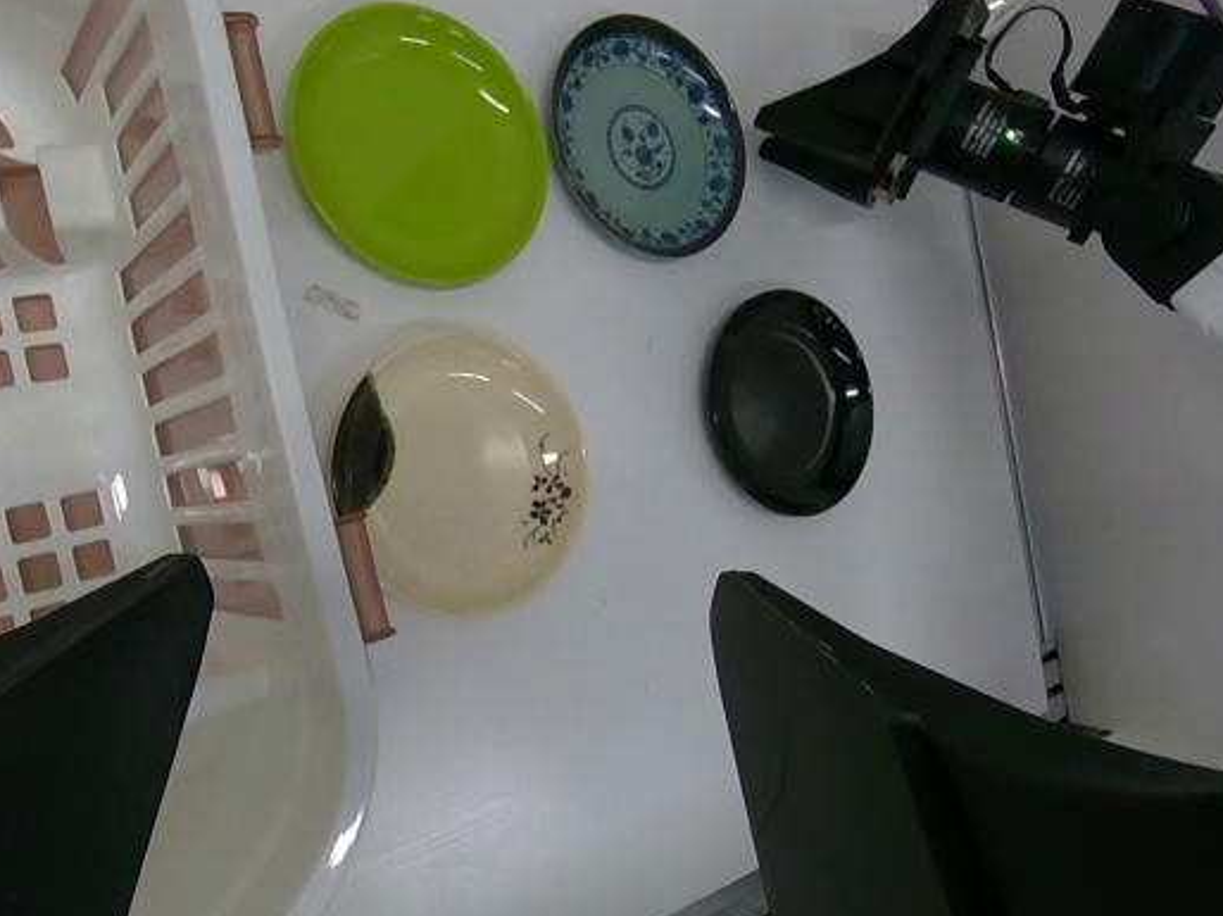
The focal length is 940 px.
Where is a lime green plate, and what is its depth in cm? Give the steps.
Location: (415, 124)
Edges: (334, 20), (499, 267)
Size in pixels = √((499 - 334)² + (267 - 20)²) = 297 px
Actual size ≈ 15.0 cm
Distance = focal length × actual size / size in pixels = 940 × 15.0 / 297 = 47.5 cm
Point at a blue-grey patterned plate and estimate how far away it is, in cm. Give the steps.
Location: (648, 141)
Edges: (649, 20), (649, 253)
Size in pixels = 253 - 20 = 233 px
Actual size ≈ 14.8 cm
Distance = focal length × actual size / size in pixels = 940 × 14.8 / 233 = 59.7 cm
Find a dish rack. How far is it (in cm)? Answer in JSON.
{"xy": [13, 374], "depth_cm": 39.0}
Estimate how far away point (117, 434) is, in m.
0.407
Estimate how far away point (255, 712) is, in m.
0.332
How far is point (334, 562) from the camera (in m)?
0.296
